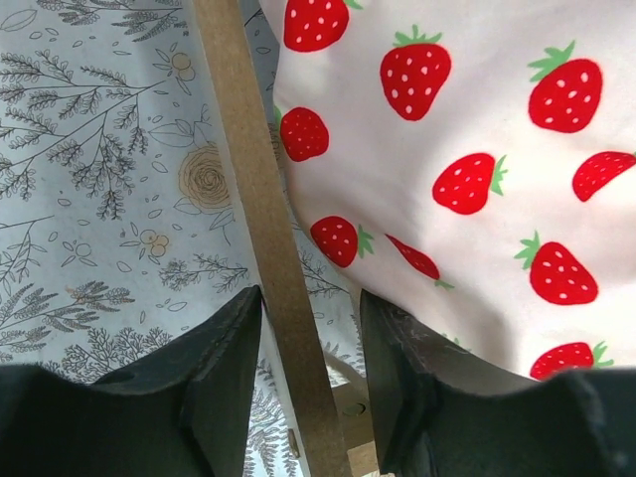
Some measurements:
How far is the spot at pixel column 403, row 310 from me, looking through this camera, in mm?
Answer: Around 120 mm
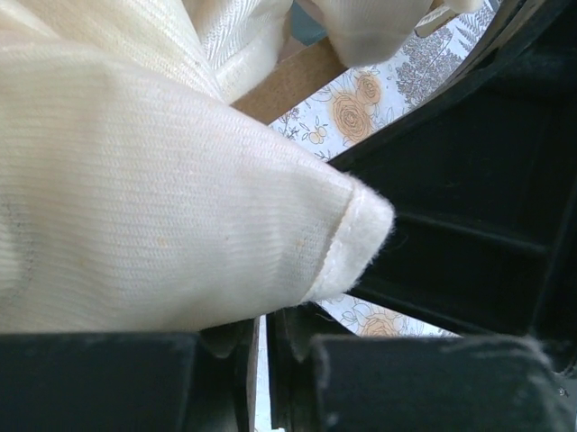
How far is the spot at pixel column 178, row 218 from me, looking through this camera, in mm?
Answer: Around 67 mm
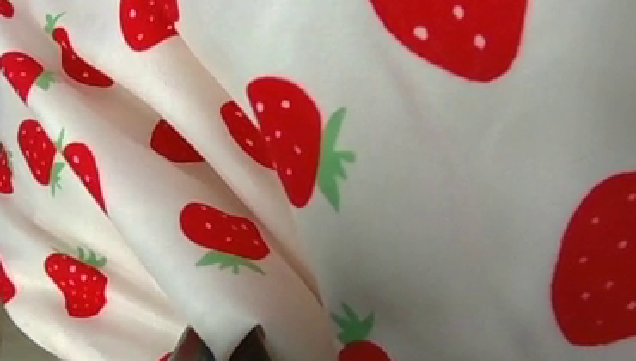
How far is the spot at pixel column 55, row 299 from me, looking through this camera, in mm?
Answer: Around 159 mm
